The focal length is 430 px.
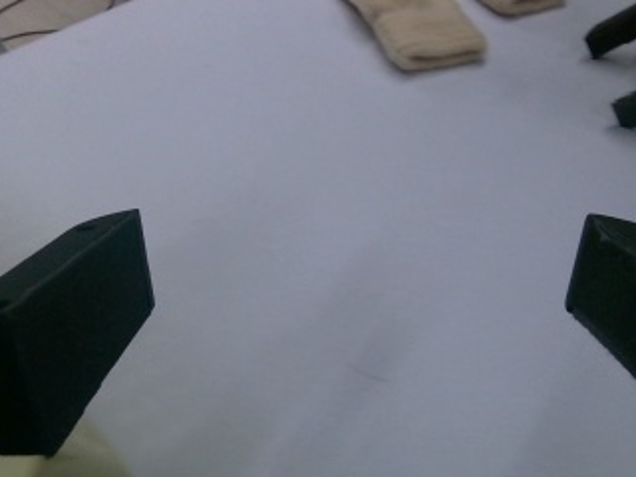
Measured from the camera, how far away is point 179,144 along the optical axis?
0.278 meters

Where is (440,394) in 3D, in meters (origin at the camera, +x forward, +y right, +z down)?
(0.185, 0.053, 0.068)

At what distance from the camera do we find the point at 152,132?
0.936ft

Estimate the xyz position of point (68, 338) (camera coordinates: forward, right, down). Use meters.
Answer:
(0.064, -0.036, 0.015)

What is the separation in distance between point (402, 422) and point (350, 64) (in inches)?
10.00

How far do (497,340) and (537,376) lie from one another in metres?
0.022

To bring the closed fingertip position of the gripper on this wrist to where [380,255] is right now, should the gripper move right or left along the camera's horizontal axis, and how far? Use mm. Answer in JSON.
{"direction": "right", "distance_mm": 25}

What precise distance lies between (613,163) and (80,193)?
1.055 ft

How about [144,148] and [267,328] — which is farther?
[144,148]

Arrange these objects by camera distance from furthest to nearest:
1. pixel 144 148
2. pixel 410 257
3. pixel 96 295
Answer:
1. pixel 144 148
2. pixel 410 257
3. pixel 96 295

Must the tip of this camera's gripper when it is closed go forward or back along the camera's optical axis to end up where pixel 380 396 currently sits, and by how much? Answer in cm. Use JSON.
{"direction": "forward", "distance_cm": 7.8}

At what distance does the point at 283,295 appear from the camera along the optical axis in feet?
0.704

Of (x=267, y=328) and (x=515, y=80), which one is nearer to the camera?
(x=267, y=328)

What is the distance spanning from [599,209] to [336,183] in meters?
0.151

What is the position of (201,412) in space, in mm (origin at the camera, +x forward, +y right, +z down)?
(183, -49, 73)

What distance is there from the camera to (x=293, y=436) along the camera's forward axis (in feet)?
0.580

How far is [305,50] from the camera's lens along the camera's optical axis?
1.103 feet

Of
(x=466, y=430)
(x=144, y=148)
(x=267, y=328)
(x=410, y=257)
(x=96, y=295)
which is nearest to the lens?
(x=96, y=295)

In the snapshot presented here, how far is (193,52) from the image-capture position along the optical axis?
338 mm

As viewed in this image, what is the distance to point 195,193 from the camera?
0.254 metres

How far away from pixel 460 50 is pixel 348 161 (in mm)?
129

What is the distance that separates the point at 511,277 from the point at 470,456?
0.298 feet

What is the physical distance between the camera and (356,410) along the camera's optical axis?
18.2 centimetres

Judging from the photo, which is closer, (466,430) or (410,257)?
(466,430)

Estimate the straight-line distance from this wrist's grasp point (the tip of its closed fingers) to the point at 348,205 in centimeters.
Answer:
14.0

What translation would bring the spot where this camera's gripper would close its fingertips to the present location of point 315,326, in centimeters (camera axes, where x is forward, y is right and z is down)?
(9.7, -1.0, 4.6)

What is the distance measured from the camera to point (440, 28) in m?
0.313
